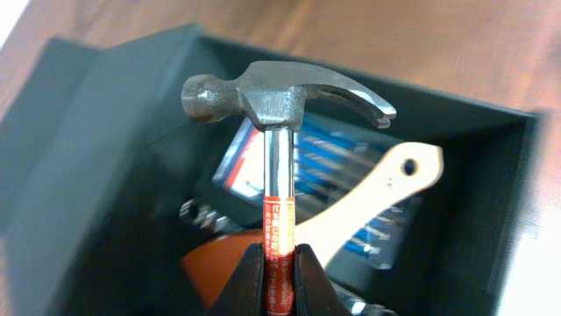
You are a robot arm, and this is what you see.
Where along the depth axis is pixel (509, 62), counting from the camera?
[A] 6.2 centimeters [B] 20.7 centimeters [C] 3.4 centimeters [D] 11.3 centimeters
B
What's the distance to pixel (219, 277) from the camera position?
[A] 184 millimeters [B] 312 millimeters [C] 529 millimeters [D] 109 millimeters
A
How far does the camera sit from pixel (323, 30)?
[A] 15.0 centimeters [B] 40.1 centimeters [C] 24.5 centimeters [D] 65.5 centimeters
C
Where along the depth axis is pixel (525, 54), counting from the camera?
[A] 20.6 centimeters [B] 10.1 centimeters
A
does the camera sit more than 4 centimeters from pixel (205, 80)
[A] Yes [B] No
A
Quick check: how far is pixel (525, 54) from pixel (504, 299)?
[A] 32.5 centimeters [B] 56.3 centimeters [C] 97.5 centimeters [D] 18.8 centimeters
D
